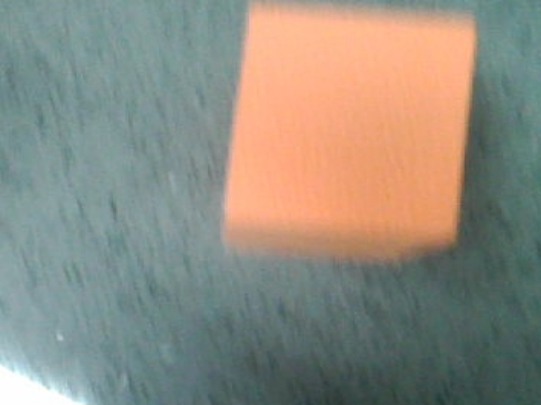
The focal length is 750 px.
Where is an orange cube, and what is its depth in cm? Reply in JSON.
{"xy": [346, 161], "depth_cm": 19.9}
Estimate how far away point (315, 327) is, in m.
0.259
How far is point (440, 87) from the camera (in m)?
0.198
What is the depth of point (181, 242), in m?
0.263
